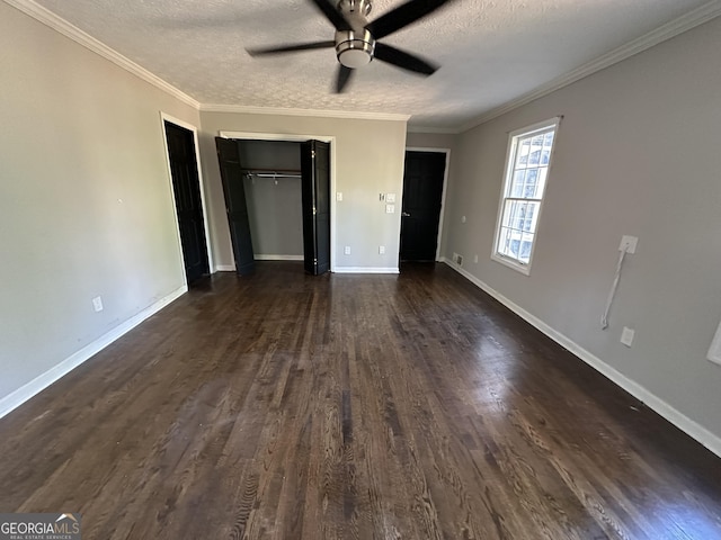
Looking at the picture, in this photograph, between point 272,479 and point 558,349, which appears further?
point 558,349

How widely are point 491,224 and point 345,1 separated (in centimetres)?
345

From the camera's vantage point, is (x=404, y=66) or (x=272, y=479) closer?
(x=272, y=479)

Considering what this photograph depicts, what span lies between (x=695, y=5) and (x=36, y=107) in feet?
13.7

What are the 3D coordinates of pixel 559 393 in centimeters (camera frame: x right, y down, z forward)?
(146, 90, 220)

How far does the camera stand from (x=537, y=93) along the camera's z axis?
330cm

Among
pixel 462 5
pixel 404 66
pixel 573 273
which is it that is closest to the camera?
pixel 462 5

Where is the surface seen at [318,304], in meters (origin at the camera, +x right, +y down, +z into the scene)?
(-0.53, 0.43, 3.75)

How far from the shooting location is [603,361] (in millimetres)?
2471

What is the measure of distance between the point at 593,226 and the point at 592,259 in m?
0.28

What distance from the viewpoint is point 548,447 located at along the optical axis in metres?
1.73

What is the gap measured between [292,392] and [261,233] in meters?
4.12

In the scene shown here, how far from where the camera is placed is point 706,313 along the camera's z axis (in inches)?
70.7

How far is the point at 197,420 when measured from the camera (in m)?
1.85

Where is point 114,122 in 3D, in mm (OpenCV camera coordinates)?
(-2238, -1347, 2736)

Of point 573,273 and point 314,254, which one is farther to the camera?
point 314,254

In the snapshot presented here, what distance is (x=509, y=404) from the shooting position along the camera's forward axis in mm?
2068

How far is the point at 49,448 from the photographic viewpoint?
1.62 metres

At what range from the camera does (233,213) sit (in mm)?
4641

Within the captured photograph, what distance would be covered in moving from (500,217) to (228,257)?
4252 millimetres

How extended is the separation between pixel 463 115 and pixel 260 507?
5055 mm

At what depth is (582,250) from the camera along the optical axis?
2.70 metres

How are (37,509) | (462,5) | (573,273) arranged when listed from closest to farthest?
(37,509) < (462,5) < (573,273)
